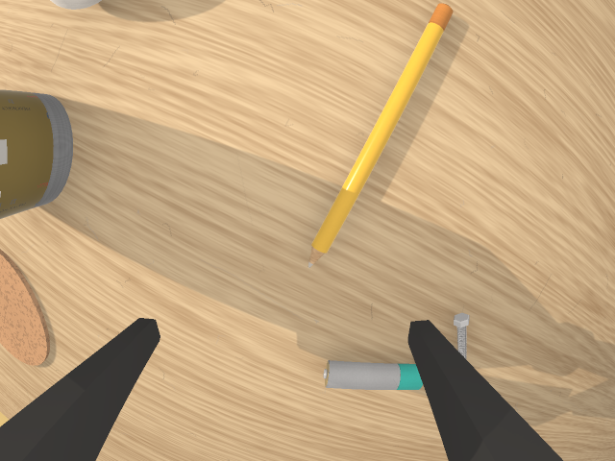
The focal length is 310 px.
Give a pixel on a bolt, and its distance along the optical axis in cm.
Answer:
[461, 324], 13.5 cm

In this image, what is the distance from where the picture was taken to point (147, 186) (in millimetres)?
127

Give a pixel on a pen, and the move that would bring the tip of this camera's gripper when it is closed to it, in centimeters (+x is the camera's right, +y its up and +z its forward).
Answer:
(381, 133), offset (3.9, 7.4, 0.8)

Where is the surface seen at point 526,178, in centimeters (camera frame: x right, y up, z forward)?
(10.6, 2.5, 12.3)

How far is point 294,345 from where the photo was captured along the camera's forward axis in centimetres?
14.7

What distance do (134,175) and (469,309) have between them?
177mm

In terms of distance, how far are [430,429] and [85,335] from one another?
0.23 meters

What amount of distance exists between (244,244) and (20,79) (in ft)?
0.56

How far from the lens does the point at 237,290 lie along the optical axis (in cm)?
13.9

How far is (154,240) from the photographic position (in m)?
0.13

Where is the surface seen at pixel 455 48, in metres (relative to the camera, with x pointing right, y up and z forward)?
(0.065, 0.080, 0.109)

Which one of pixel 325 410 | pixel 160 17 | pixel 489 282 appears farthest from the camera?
pixel 325 410

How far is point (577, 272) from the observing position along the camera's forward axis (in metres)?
0.14

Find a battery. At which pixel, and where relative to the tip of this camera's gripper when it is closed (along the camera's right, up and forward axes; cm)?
(371, 376), offset (4.1, -3.4, 3.2)

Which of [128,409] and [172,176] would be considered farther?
[128,409]

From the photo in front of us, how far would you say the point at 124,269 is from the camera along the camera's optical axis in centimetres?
13.8

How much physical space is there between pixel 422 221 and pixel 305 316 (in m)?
0.07

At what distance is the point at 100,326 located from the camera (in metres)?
0.15

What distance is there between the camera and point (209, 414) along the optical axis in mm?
163

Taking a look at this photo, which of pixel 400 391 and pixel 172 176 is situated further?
pixel 400 391

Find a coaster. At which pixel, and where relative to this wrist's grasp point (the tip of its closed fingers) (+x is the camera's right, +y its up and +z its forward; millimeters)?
(21, 316), offset (-192, -24, 42)
